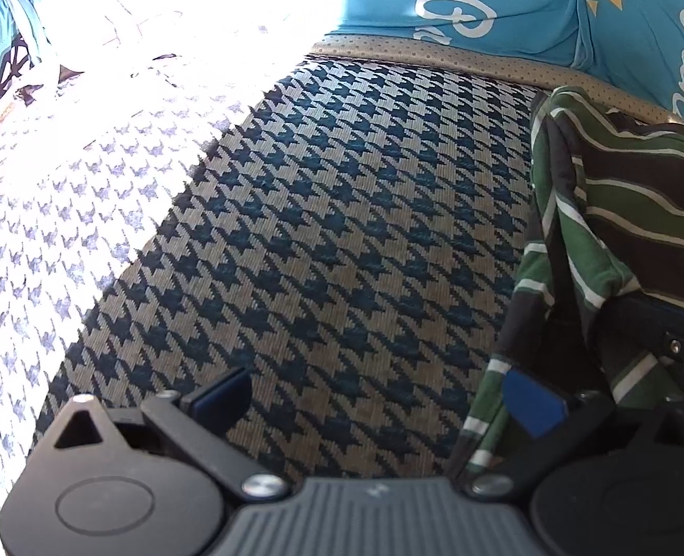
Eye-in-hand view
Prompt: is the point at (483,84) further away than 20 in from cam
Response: No.

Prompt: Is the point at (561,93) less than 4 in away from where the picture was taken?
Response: No.

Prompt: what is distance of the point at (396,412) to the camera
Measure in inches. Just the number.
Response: 6.4

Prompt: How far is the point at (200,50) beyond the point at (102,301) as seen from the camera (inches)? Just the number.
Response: 5.7

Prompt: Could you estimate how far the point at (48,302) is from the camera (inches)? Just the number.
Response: 7.4

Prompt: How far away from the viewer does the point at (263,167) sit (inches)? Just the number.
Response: 9.6

